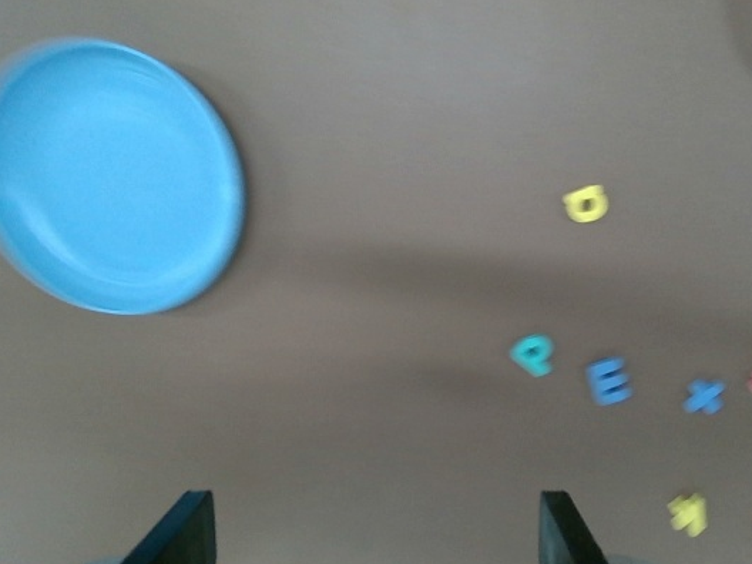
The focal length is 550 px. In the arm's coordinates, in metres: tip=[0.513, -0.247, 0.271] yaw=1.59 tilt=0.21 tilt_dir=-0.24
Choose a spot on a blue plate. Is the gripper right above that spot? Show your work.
Blue plate: at (103, 170)
Where the gripper would land: (419, 269)
Error right in the image: about -0.241 m
Error up in the image: about 0.080 m
Image right, in the arm's axes = (cos(yaw), sin(yaw)) = (cos(1.59), sin(1.59)) = (-0.019, 1.000)
Image up, in the arm's axes = (-sin(yaw), cos(yaw)) = (-1.000, -0.019)
Move = error right * image right + error up * image up = -0.241 * (-0.019, 1.000) + 0.080 * (-1.000, -0.019) = (-0.075, -0.243) m
New position = tip + move = (0.513, -0.247) + (-0.075, -0.243) = (0.438, -0.490) m
Distance to move = sqrt((-0.075)^2 + (-0.243)^2) = 0.254 m
Lined up (within 0.02 m)? 0.254 >= 0.02, so no
